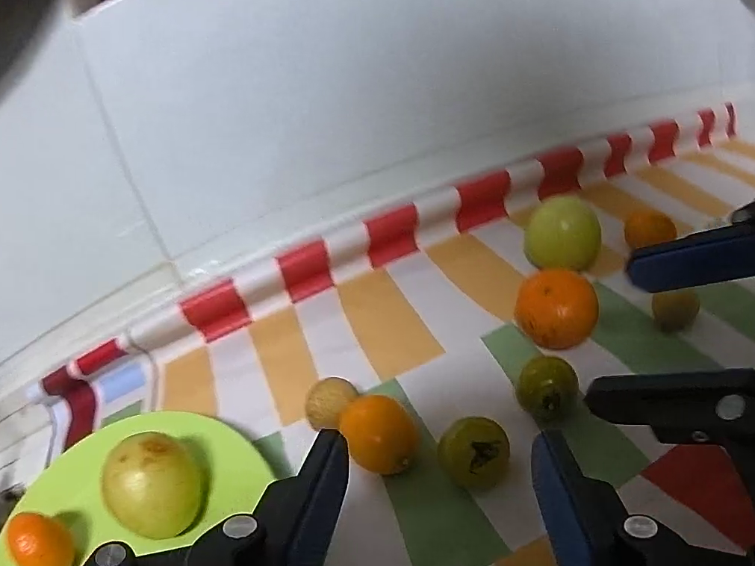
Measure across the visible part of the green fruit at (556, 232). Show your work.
True span ≈ 4.7 cm
Edge pixels: (525, 230), (601, 235)
Span in the image = sqrt((601 - 525)^2 + (235 - 230)^2) = 76 px
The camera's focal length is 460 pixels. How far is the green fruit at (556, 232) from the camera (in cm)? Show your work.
Depth = focal length * true span / span in the image = 460 * 4.7 / 76 = 28.4 cm
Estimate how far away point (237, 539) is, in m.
0.069
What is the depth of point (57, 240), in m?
0.228
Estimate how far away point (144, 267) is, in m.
0.271
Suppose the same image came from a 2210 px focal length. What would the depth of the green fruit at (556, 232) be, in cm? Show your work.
Depth = focal length * true span / span in the image = 2210 * 4.7 / 76 = 136.7 cm
